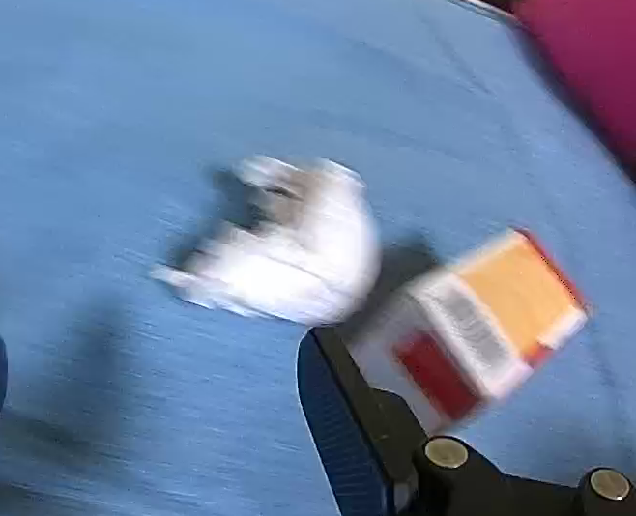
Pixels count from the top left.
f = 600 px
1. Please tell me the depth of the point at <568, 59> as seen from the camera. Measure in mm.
That's 531 mm.
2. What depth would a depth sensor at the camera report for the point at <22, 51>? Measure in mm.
237 mm or so.
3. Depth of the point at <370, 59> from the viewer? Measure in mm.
It's 377 mm away.
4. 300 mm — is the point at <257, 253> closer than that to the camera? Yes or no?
Yes
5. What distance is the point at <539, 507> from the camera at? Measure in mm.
80 mm from the camera.
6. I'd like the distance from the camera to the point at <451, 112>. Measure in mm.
Somewhere near 374 mm.
